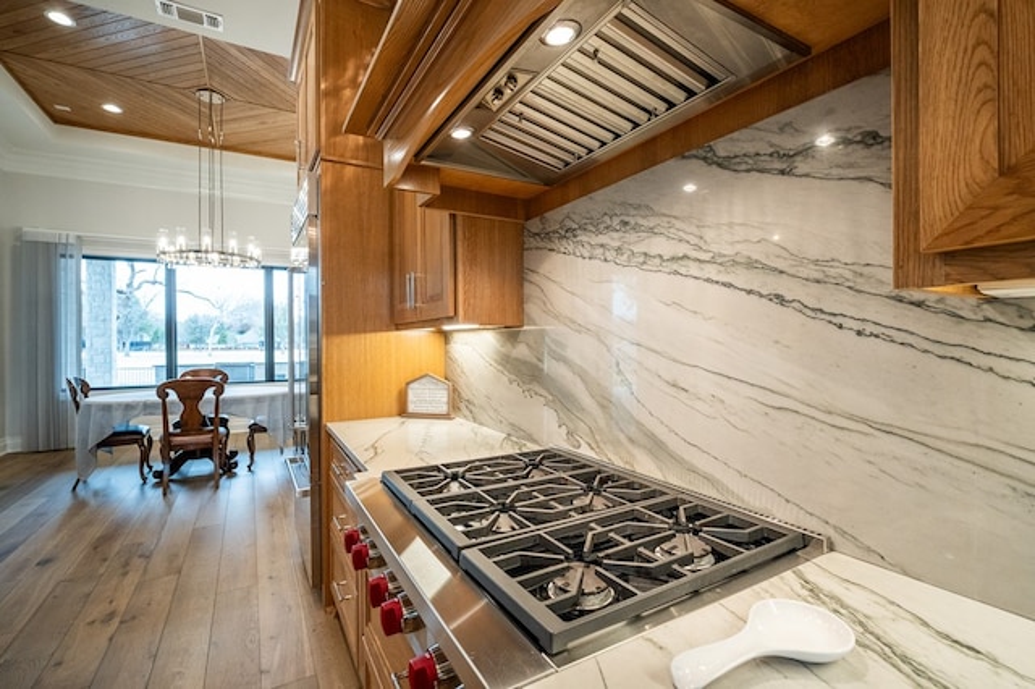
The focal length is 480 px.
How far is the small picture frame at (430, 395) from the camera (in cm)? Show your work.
Edge pixels: (404, 395), (451, 395)
True size ≈ 23.1 cm
Apparent size = 451 - 404 = 47 px
Distance from the camera = focal length × true size / apparent size = 480 × 23.1 / 47 = 235.9 cm
